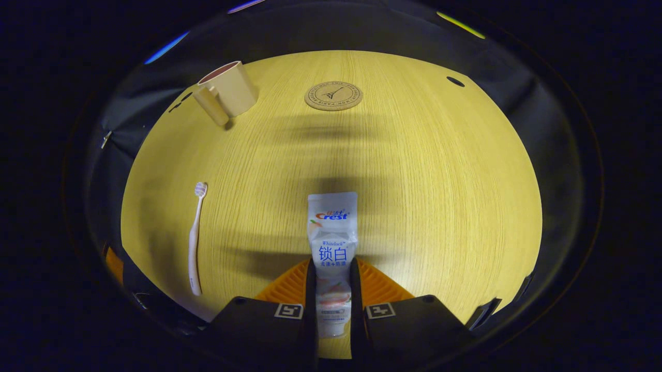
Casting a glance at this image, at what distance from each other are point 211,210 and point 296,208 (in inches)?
4.63

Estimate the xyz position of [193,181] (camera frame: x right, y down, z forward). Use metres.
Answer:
(-0.212, -0.016, 0.188)

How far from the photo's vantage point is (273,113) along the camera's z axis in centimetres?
22.1

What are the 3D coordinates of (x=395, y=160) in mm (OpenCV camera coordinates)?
(73, -39, 178)

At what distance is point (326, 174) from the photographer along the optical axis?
177 mm

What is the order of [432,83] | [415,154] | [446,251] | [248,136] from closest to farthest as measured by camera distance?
1. [446,251]
2. [415,154]
3. [248,136]
4. [432,83]

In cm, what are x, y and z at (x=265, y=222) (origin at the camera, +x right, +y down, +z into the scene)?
(-7.0, 3.8, 16.3)

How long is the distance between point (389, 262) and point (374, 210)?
0.062m

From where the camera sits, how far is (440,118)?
201 mm

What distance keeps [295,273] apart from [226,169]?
0.173 metres

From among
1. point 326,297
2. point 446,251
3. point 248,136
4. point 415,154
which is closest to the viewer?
point 326,297

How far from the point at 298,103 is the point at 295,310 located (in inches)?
11.10

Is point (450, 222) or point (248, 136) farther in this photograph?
point (248, 136)

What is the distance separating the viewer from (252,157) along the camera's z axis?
0.631ft

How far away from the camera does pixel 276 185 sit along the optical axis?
177mm

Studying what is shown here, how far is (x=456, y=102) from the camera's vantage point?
0.218 m

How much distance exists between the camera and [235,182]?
0.595 feet

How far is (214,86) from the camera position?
14.7 centimetres

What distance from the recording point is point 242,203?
171 mm

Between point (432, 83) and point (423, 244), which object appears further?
point (432, 83)

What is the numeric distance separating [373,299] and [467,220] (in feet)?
0.519

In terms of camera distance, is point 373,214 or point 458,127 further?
point 458,127

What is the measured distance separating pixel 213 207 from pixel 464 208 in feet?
1.014
